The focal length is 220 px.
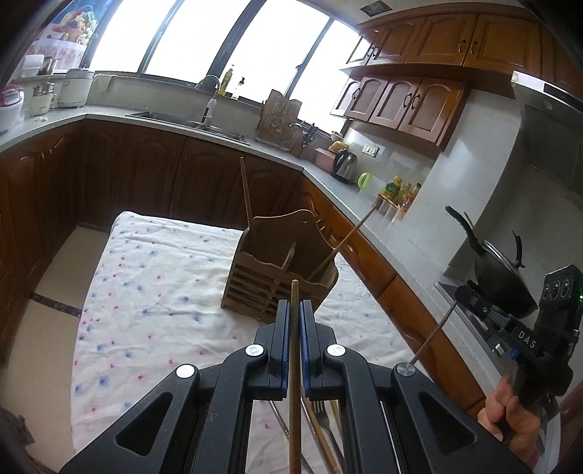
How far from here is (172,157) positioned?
1.131 m

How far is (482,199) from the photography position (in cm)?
69.7

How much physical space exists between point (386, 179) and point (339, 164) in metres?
0.381

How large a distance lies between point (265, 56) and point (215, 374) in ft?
6.832

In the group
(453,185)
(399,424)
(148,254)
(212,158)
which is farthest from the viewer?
(212,158)

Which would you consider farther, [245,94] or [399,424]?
[245,94]

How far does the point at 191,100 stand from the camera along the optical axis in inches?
54.02

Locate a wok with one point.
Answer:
(499,277)

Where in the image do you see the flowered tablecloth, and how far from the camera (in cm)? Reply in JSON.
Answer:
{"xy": [152, 292], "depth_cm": 34.3}

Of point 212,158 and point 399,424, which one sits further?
point 212,158

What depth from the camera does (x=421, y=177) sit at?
121.8 cm

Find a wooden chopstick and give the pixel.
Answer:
(294, 383)

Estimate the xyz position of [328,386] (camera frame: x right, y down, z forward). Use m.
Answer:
(0.012, 0.044, 0.064)

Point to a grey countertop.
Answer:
[384,238]

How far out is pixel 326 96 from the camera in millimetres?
1746

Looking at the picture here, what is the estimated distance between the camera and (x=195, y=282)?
0.406 metres

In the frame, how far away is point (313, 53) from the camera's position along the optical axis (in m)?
1.449

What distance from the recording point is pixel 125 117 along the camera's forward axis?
0.896m

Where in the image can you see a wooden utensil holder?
[275, 269]

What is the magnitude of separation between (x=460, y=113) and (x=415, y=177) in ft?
1.780

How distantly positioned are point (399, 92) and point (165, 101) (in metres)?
1.658

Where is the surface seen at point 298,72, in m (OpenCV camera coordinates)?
(0.063, -1.485, 1.538)
